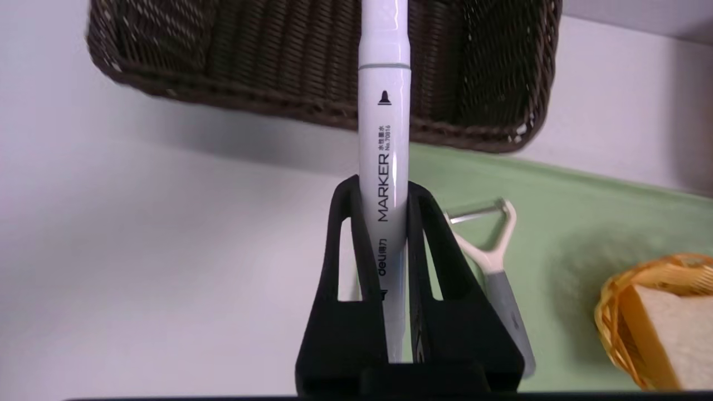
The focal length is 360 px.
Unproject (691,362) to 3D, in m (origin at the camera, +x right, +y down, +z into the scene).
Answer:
(0.225, 0.107, 0.239)

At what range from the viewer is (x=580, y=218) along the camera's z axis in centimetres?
32.2

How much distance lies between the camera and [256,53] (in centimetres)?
31.6

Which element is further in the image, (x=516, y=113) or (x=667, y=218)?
(x=667, y=218)

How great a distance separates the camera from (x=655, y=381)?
24.3cm

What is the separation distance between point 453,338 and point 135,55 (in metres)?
0.261

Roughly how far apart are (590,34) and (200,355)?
1.550ft

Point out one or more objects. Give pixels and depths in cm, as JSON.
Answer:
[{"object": "dark brown wicker basket", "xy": [278, 67], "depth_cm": 31.6}]

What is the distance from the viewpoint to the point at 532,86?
228mm

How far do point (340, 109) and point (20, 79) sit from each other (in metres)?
0.313

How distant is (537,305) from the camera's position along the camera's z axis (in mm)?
306

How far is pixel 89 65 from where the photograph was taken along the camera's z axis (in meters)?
0.326

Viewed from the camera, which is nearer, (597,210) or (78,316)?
(78,316)

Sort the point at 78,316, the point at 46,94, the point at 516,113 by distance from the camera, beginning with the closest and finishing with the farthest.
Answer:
the point at 516,113 → the point at 78,316 → the point at 46,94

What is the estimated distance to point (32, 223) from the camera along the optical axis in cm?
29.9

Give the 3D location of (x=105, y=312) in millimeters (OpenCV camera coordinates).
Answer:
(-204, 90, 290)

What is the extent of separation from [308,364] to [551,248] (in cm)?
29.3

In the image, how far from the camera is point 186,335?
0.290m
